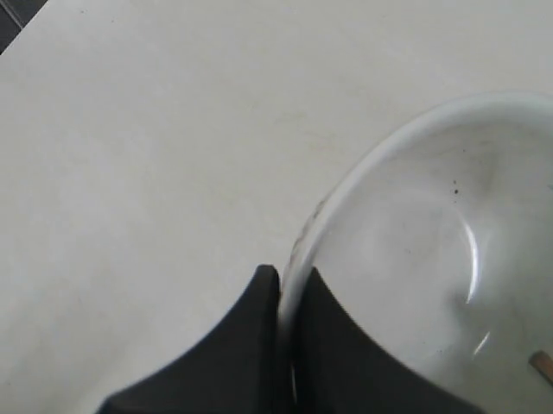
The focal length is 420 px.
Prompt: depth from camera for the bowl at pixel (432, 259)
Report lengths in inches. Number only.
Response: 6

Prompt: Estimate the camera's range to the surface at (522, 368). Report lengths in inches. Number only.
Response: 6

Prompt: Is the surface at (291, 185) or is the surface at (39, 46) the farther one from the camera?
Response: surface at (39, 46)

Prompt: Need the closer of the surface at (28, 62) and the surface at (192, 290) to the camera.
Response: surface at (192, 290)

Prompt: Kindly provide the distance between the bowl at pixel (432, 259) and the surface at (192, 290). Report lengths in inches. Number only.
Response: 8

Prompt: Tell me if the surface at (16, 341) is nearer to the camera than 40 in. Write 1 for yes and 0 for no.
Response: 1

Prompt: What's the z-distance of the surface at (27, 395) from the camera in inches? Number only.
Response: 14

